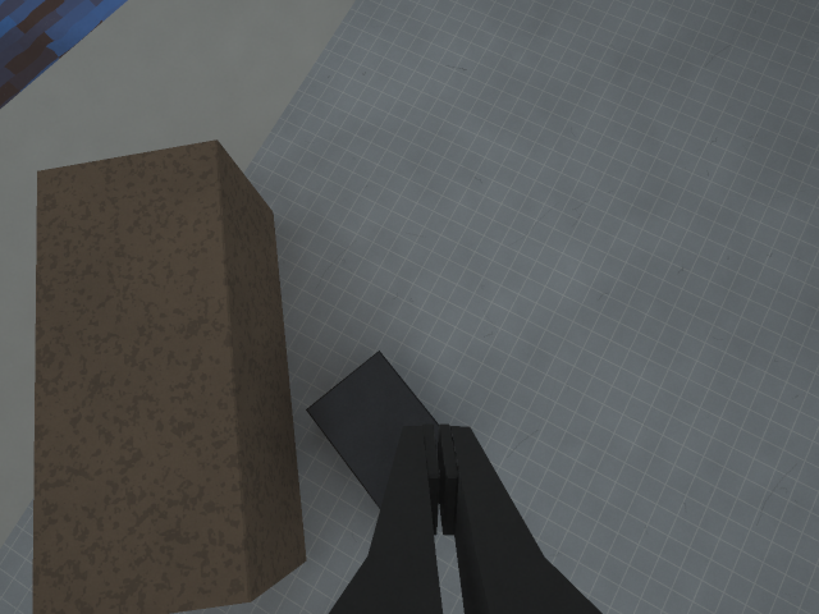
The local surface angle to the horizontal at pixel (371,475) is 0 deg.
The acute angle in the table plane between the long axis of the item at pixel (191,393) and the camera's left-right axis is 82 deg.
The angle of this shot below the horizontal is 76 deg.
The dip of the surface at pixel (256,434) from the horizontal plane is 90 deg.
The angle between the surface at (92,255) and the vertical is 90 deg.
